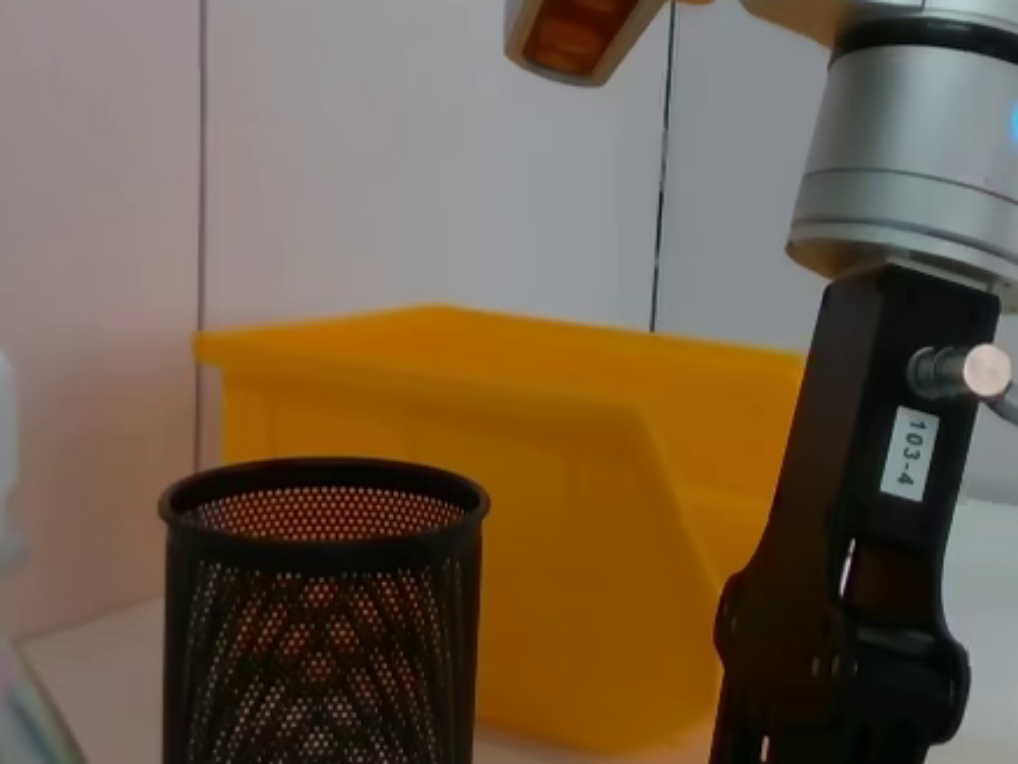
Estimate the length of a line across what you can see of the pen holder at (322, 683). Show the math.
True size ≈ 7.6 cm
Edges: (164, 674), (476, 674)
Apparent size = 476 - 164 = 312 px
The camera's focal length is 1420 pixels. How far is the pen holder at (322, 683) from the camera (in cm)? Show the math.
Depth = focal length × true size / apparent size = 1420 × 7.6 / 312 = 34.6 cm
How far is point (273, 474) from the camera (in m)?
0.398
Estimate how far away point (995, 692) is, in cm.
54.6
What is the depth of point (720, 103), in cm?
90.6
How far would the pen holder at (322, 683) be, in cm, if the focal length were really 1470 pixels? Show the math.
Depth = focal length × true size / apparent size = 1470 × 7.6 / 312 = 35.8 cm
